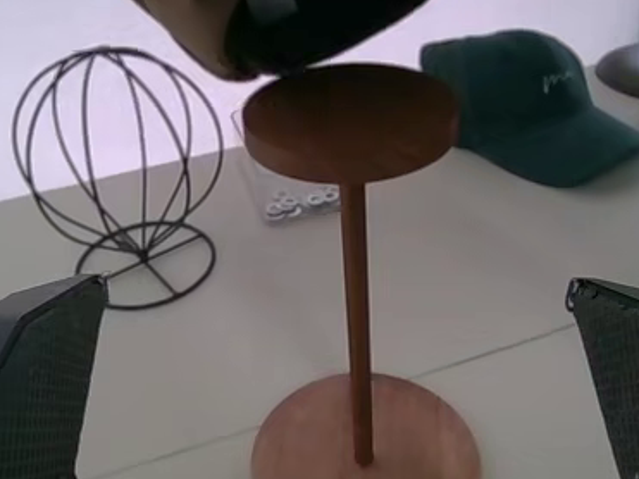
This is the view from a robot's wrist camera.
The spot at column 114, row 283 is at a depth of 23.2 in.
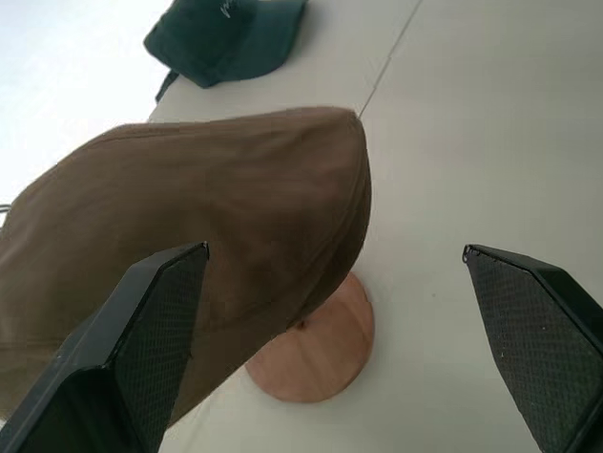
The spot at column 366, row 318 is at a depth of 13.3 in.
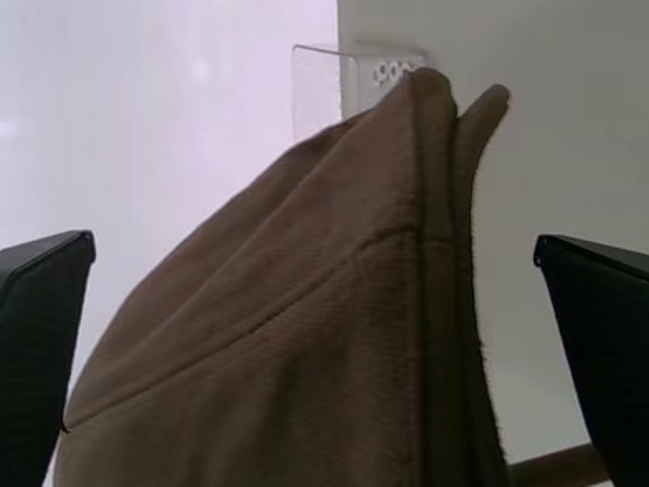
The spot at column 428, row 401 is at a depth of 3.2 in.
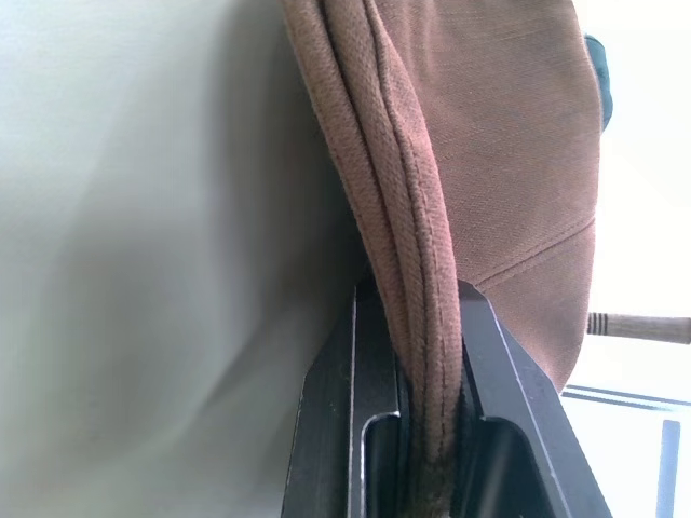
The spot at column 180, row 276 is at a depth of 2.9 in.
